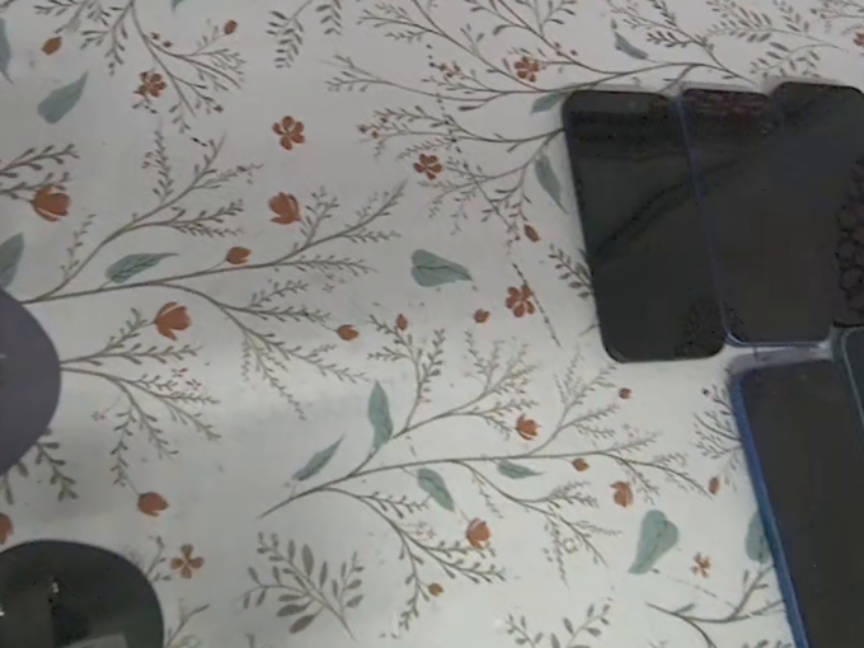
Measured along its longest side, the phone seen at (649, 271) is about 14.1 centimeters.
